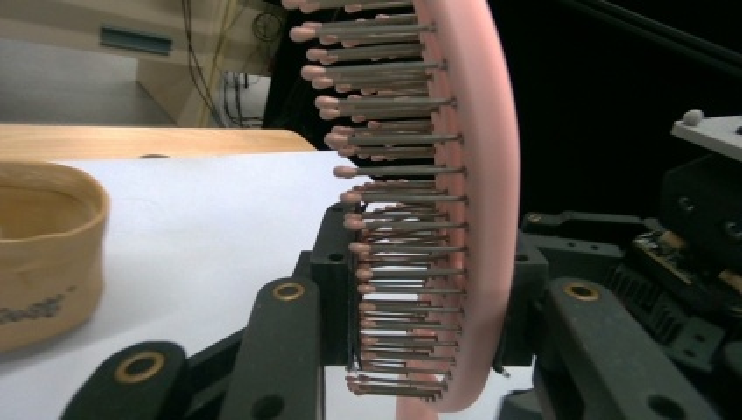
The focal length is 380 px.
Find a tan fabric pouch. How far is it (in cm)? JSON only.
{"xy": [44, 251], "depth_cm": 17.2}
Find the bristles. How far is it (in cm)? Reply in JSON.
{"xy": [398, 217], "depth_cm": 8.6}
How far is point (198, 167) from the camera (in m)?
0.402
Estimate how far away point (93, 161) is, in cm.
34.1
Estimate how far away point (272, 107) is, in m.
1.447
